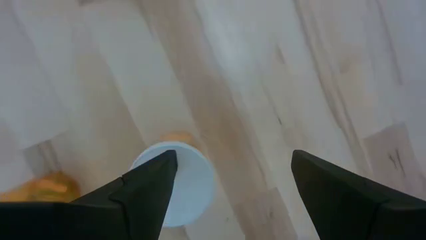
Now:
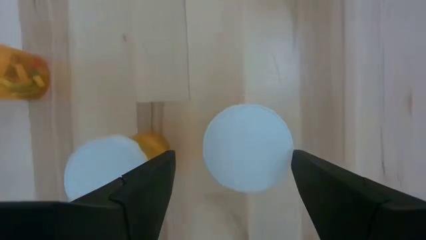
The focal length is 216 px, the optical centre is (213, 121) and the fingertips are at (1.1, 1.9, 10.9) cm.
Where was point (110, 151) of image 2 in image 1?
out of view
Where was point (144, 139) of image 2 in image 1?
[38, 183]
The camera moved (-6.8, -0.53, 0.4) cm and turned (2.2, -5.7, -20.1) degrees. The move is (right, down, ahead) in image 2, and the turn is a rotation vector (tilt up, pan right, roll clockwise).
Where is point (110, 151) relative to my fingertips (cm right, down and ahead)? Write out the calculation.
In image 1: out of view, so can't triangulate
Estimated depth ~ 11.1 cm
Right of the camera = (x - centre x) * depth / focal length = (110 - 213) * 11.1 / 216 = -5.3 cm
Down from the camera = (y - centre y) * depth / focal length = (151 - 121) * 11.1 / 216 = 1.5 cm
From the fingertips = (right, down, depth) - fingertips = (-5.3, 1.5, 11.1) - (1.1, 1.9, 10.9) = (-6.4, -0.4, 0.2) cm
Between the fingers? no
